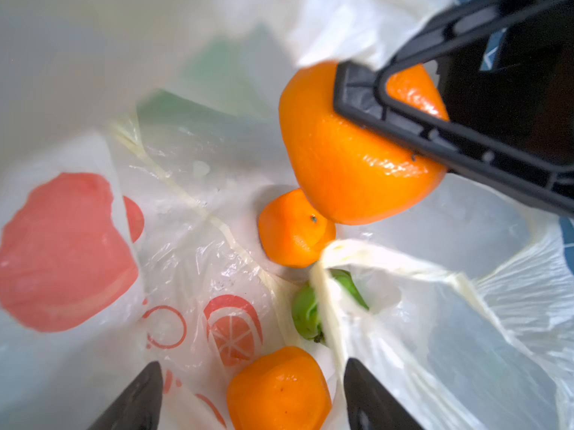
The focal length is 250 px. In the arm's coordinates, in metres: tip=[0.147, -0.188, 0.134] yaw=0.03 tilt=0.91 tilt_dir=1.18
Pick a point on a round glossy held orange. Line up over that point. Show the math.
Round glossy held orange: pixel (341, 166)
Where the gripper would land: (174, 346)
Error right in the picture ≈ 0.010 m
Error up in the picture ≈ 0.060 m
Picture right, in the arm's axes = (cos(yaw), sin(yaw)) = (cos(0.03), sin(0.03)) = (1.000, 0.030)
Picture up, in the arm's axes = (-sin(yaw), cos(yaw)) = (-0.030, 1.000)
Move = error right × picture right + error up × picture up = 0.010 × (1.000, 0.030) + 0.060 × (-0.030, 1.000) = (0.008, 0.060) m
Target = tip + move = (0.147, -0.188) + (0.008, 0.060) = (0.155, -0.128) m
Length of the move = √(0.008² + 0.060²) = 0.061 m
Lined up to begin with (within 0.02 m)? 0.061 ≥ 0.02, so no
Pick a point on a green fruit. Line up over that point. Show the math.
Green fruit: pixel (306, 315)
Where the gripper would land: (174, 346)
Error right in the picture ≈ 0.102 m
Error up in the picture ≈ 0.020 m
Picture right, in the arm's axes = (cos(yaw), sin(yaw)) = (cos(0.03), sin(0.03)) = (1.000, 0.030)
Picture up, in the arm's axes = (-sin(yaw), cos(yaw)) = (-0.030, 1.000)
Move = error right × picture right + error up × picture up = 0.102 × (1.000, 0.030) + 0.020 × (-0.030, 1.000) = (0.101, 0.023) m
Target = tip + move = (0.147, -0.188) + (0.101, 0.023) = (0.248, -0.165) m
Length of the move = √(0.101² + 0.023²) = 0.104 m
Lined up to begin with (within 0.02 m)? 0.104 ≥ 0.02, so no
